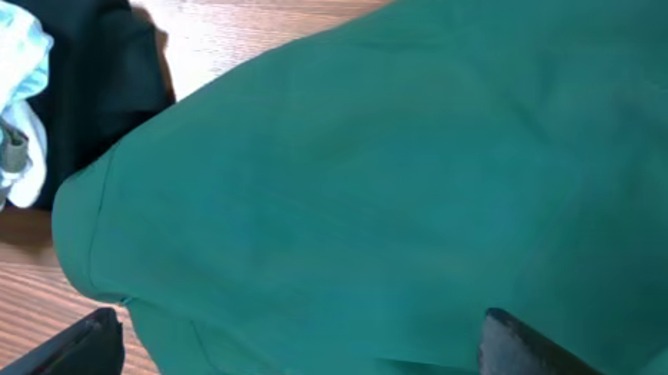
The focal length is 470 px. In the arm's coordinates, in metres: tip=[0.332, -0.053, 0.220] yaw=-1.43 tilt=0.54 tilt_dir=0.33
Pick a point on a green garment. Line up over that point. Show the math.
Green garment: at (482, 152)
Spot straight below the gripper: (337, 245)
Gap right in the image ≈ 0.092 m
Gap up in the image ≈ 0.061 m
Image right, in the arm's axes = (cos(yaw), sin(yaw)) = (cos(-1.43), sin(-1.43)) = (0.140, -0.990)
Image up, in the arm's axes = (-sin(yaw), cos(yaw)) = (0.990, 0.140)
Move = gap right × image right + gap up × image up = 0.092 × (0.140, -0.990) + 0.061 × (0.990, 0.140) = (0.073, -0.083) m
Goal = tip + move = (0.332, -0.053) + (0.073, -0.083) = (0.405, -0.136) m
Length of the move = √(0.073² + (-0.083)²) = 0.111 m
Lined up already (within 0.02 m)? 0.111 ≥ 0.02, so no
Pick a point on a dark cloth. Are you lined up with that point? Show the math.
Dark cloth: at (105, 95)
Spot straight below the gripper: (337, 245)
Gap right in the image ≈ -0.157 m
Gap up in the image ≈ 0.099 m
Image right, in the arm's axes = (cos(yaw), sin(yaw)) = (cos(-1.43), sin(-1.43)) = (0.140, -0.990)
Image up, in the arm's axes = (-sin(yaw), cos(yaw)) = (0.990, 0.140)
Move = gap right × image right + gap up × image up = -0.157 × (0.140, -0.990) + 0.099 × (0.990, 0.140) = (0.076, 0.169) m
Goal = tip + move = (0.332, -0.053) + (0.076, 0.169) = (0.408, 0.116) m
Length of the move = √(0.076² + 0.169²) = 0.185 m
Lined up (within 0.02 m)? 0.185 ≥ 0.02, so no
